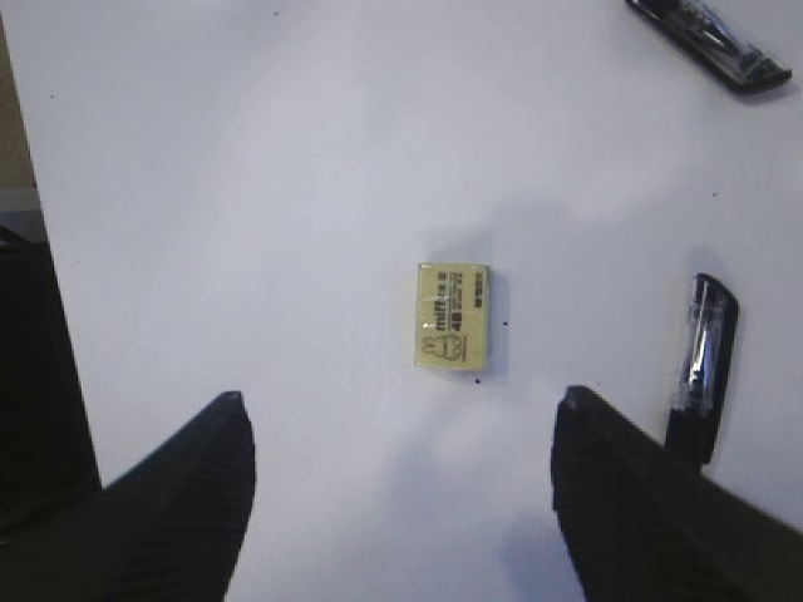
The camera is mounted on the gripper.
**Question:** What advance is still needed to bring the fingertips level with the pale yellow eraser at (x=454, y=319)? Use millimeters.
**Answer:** Roughly 63 mm.

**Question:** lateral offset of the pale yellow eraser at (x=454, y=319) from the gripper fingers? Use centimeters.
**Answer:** Roughly 2 cm right.

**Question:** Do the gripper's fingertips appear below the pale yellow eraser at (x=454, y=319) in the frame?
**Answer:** Yes.

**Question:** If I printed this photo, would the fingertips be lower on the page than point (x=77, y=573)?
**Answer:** No.

